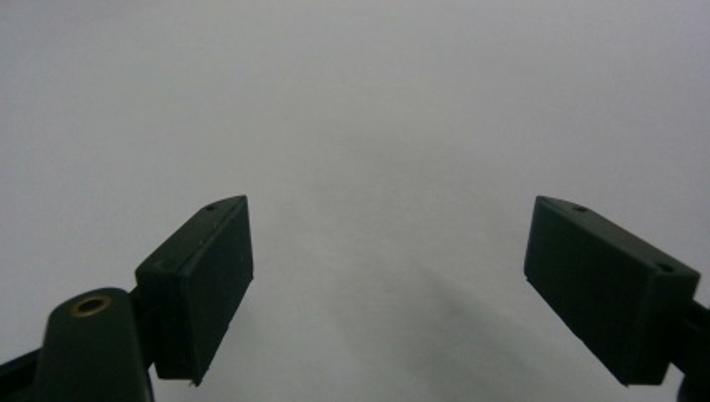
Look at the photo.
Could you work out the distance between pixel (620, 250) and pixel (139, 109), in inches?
8.3 inches

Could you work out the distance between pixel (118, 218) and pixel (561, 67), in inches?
9.2 inches

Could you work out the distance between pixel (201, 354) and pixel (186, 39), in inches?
8.5 inches

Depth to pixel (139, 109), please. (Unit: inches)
7.4 inches

